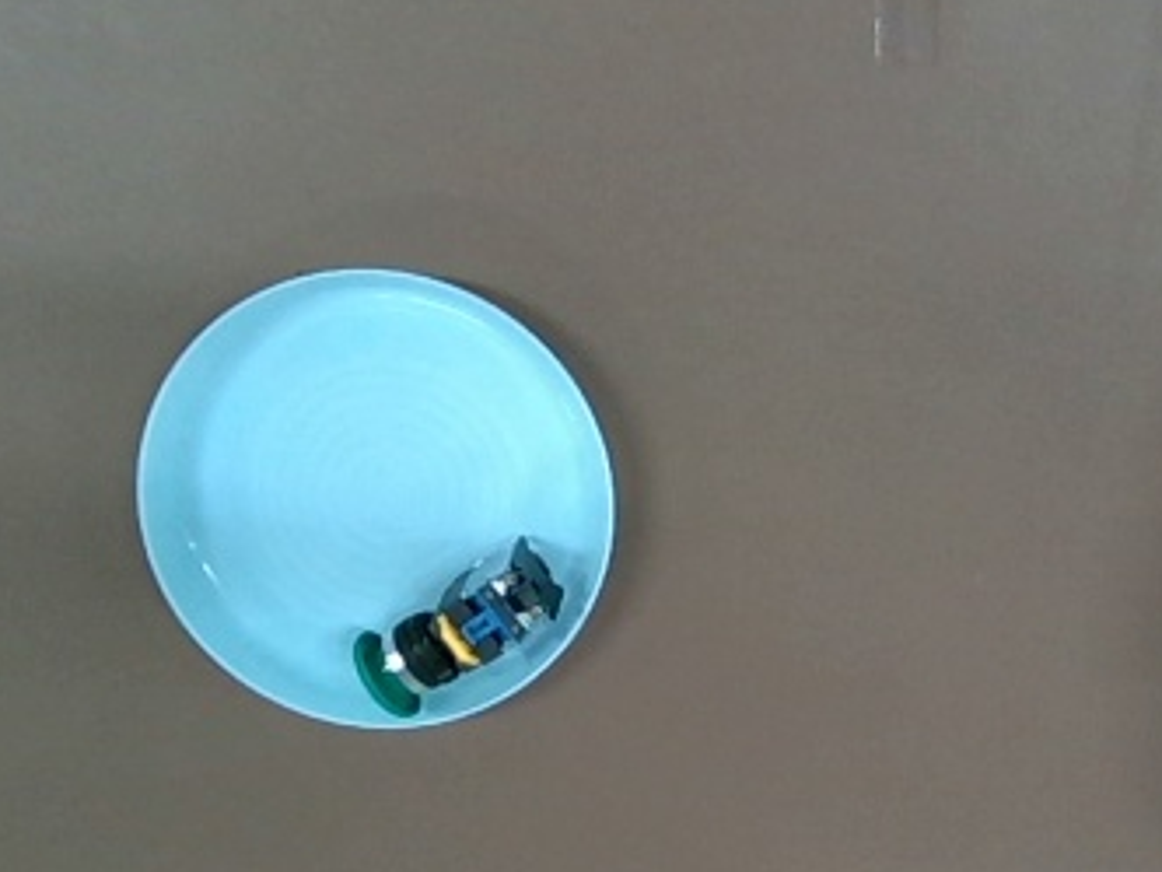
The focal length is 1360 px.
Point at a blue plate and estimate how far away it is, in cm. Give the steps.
Position in the image: (306, 443)
Opposite edges: (206, 329), (548, 670)
Apparent span = sqrt((548 - 206)^2 + (670 - 329)^2) = 483 px
Actual span: about 18.7 cm
Depth = focal length * actual span / apparent span = 1360 * 18.7 / 483 = 52.7 cm
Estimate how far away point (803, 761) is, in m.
0.568
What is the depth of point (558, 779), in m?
0.569
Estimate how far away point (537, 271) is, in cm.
52.7
